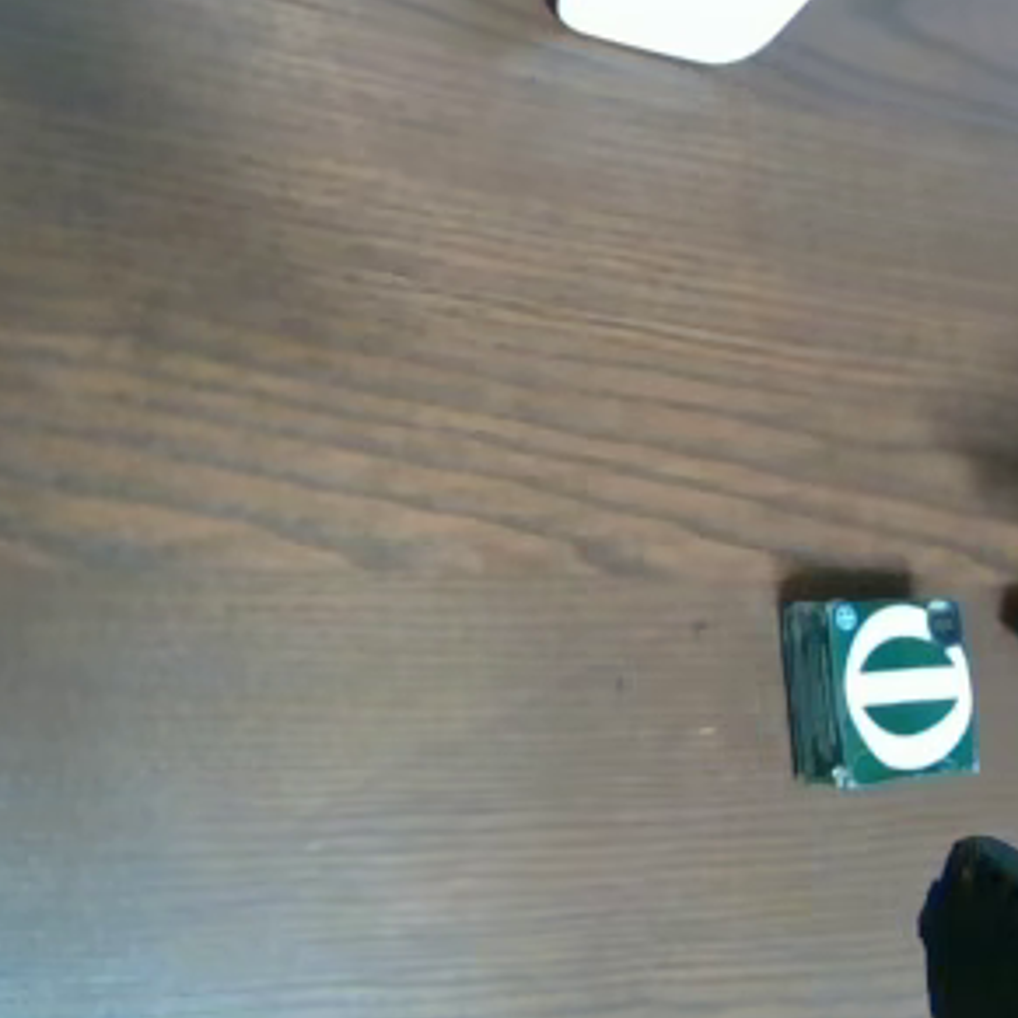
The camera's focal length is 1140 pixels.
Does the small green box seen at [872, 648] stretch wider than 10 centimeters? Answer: No.
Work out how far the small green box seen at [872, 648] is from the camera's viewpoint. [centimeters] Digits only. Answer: 38.7
